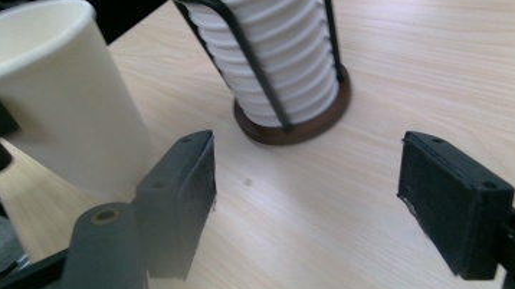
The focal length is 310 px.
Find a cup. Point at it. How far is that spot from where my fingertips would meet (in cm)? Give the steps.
Where the fingertips would meet: pixel (304, 155), depth ≈ 11.2 cm
Cup: pixel (46, 69), depth ≈ 14.9 cm
Ahead = object depth − fingertip depth = 14.9 − 11.2 = 3.7 cm
Right of the fingertips ≈ -12.1 cm
Down from the fingertips ≈ -3.9 cm
Total distance = √(ahead² + right² + down²) = √(3.7² + (-12.1)² + (-3.9)²) = 13.2 cm
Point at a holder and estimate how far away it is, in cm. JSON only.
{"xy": [292, 134], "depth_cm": 24.4}
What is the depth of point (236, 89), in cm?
23.8
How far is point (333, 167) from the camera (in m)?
0.227
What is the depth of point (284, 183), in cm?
23.1
